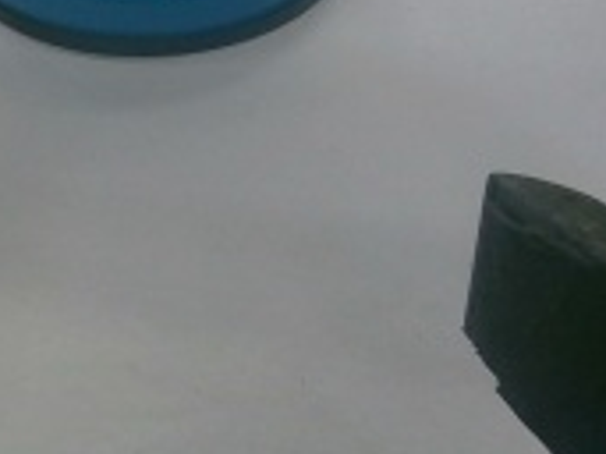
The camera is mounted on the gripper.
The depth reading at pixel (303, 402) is eighteen centimetres.
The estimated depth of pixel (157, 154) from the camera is twenty-two centimetres.
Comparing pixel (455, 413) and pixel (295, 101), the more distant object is pixel (295, 101).
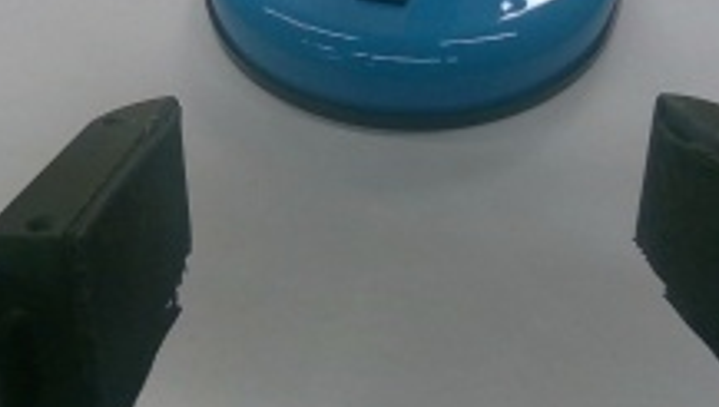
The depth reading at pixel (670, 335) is eighteen centimetres.
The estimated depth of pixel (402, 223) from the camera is twenty centimetres.
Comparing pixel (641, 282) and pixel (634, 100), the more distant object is pixel (634, 100).
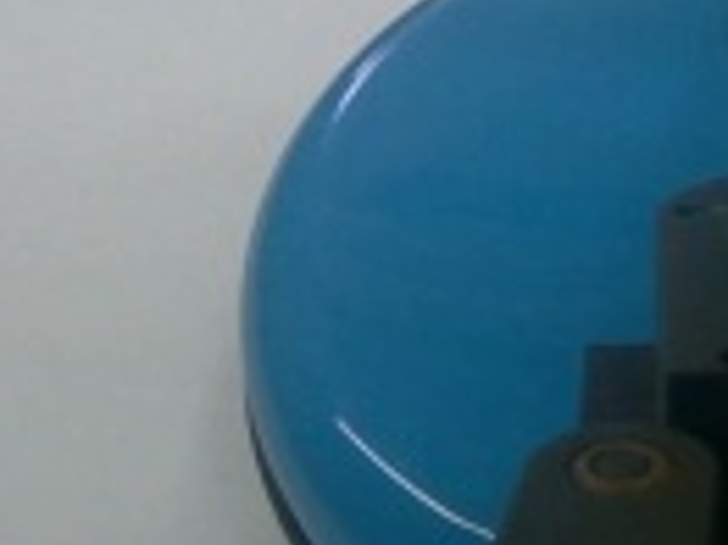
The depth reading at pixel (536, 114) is sixteen centimetres.
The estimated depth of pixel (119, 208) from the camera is twenty-one centimetres.
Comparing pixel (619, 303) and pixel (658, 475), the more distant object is pixel (619, 303).
